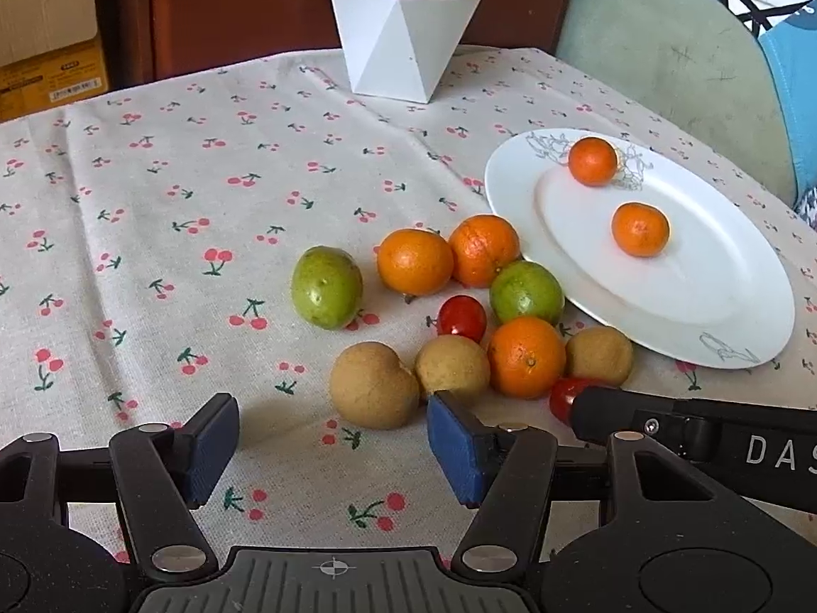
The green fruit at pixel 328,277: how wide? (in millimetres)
26 millimetres or so.

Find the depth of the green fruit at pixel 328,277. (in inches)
About 7.5 inches.

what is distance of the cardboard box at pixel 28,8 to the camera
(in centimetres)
I'd estimate 36.1 centimetres.

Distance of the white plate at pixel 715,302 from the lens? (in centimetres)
About 22.9 centimetres from the camera.

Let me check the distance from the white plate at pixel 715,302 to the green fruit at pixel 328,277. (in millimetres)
Close to 207 millimetres.

